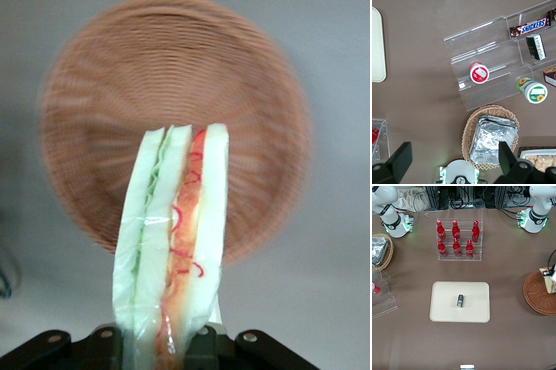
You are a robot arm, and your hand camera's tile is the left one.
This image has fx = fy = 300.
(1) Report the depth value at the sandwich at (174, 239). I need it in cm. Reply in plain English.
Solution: The sandwich at (174, 239) lies at roughly 12.3 centimetres from the camera.
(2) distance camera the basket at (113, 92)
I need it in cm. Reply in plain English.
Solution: The z-distance from the camera to the basket at (113, 92) is 36.1 centimetres.
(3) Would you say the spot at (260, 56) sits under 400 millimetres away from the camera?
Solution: Yes
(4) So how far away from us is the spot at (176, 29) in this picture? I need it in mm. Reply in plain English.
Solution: The spot at (176, 29) sits 312 millimetres from the camera.
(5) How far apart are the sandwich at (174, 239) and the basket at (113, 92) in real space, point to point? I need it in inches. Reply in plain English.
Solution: The direct distance between the sandwich at (174, 239) and the basket at (113, 92) works out to 11.2 inches.
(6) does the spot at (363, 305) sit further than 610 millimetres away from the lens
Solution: No
